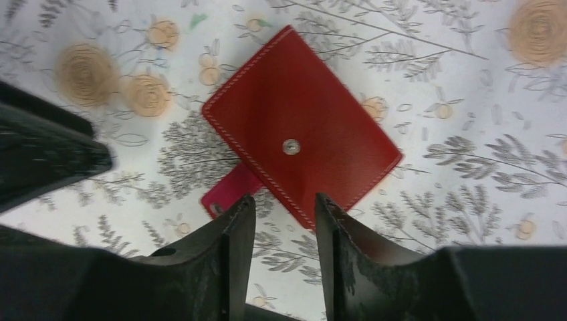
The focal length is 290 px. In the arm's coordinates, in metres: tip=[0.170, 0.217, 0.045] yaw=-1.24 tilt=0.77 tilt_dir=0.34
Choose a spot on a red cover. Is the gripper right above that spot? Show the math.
Red cover: pixel (284, 100)
Where the gripper would land: (285, 191)
Offset right in the picture ~ -0.001 m
Offset up in the picture ~ 0.053 m
Picture right, in the arm's axes = (cos(yaw), sin(yaw)) = (cos(-1.24), sin(-1.24)) = (0.325, -0.946)
Picture up, in the arm's axes = (-sin(yaw), cos(yaw)) = (0.946, 0.325)
Move = offset right * picture right + offset up * picture up = -0.001 * (0.325, -0.946) + 0.053 * (0.946, 0.325) = (0.050, 0.018) m
New position = tip + move = (0.170, 0.217) + (0.050, 0.018) = (0.220, 0.235) m
Length of the move = sqrt(0.050**2 + 0.018**2) = 0.053 m
Lined up (within 0.02 m)? 0.053 >= 0.02, so no
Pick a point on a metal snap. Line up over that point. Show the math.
Metal snap: pixel (292, 147)
Where the gripper would land: (285, 191)
Offset right in the picture ~ 0.004 m
Offset up in the picture ~ 0.026 m
Picture right, in the arm's axes = (cos(yaw), sin(yaw)) = (cos(-1.24), sin(-1.24)) = (0.325, -0.946)
Picture up, in the arm's axes = (-sin(yaw), cos(yaw)) = (0.946, 0.325)
Move = offset right * picture right + offset up * picture up = 0.004 * (0.325, -0.946) + 0.026 * (0.946, 0.325) = (0.026, 0.005) m
New position = tip + move = (0.170, 0.217) + (0.026, 0.005) = (0.196, 0.222) m
Length of the move = sqrt(0.026**2 + 0.005**2) = 0.026 m
Lined up before moving (within 0.02 m)? 0.026 >= 0.02, so no
